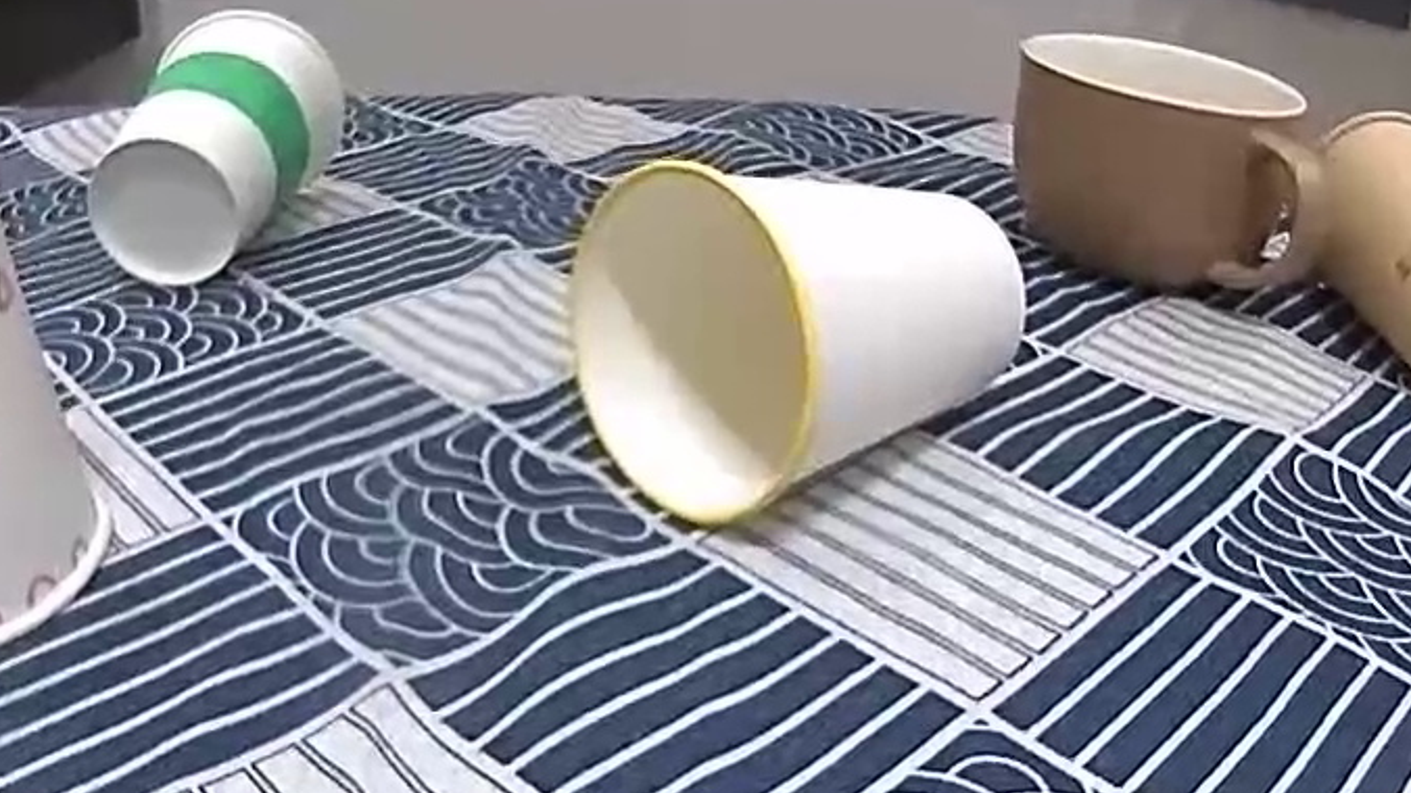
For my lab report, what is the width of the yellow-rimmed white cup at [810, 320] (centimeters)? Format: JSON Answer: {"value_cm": 6.8}
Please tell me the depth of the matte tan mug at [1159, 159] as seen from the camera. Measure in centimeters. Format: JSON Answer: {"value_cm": 35.6}
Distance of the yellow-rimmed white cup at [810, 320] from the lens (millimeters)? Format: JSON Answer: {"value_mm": 234}
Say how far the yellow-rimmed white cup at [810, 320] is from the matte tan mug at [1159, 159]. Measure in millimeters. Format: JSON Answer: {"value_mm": 191}
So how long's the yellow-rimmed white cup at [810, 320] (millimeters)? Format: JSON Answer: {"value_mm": 98}
